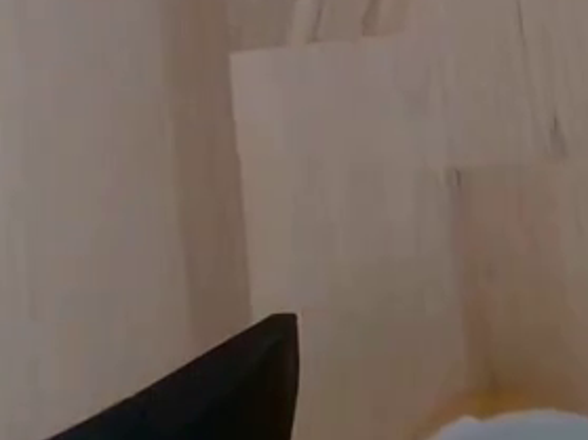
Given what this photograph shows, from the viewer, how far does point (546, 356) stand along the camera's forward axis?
14.2 centimetres

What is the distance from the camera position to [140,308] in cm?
16.1

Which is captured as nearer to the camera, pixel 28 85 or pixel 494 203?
pixel 494 203

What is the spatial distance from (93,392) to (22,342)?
2.0 centimetres

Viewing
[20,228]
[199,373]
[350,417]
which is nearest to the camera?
[199,373]

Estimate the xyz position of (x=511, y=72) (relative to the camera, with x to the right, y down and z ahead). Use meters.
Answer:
(0.050, -0.034, 0.153)

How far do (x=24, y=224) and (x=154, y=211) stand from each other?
3.0 cm

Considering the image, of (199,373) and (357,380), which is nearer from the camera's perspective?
(199,373)

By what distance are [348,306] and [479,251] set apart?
32 millimetres

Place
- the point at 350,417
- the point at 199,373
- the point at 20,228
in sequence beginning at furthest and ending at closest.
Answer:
1. the point at 20,228
2. the point at 350,417
3. the point at 199,373

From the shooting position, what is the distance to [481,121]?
0.501 feet

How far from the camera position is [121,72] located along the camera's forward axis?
171 millimetres

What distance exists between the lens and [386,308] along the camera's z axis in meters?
0.151

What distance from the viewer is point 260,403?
3.44 inches

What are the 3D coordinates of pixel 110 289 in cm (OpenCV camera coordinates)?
(-4.0, 1.6, 16.3)

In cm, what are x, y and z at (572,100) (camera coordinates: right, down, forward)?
(6.4, -2.8, 14.9)

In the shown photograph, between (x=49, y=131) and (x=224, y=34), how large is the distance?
4.6 cm

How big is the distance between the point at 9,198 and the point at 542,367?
12.7 centimetres

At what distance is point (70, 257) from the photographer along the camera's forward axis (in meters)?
0.166

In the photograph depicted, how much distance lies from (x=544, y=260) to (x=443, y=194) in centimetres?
2.7

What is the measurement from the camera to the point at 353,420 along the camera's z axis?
148 millimetres

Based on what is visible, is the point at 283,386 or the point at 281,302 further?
the point at 281,302

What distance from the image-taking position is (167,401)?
3.06 inches
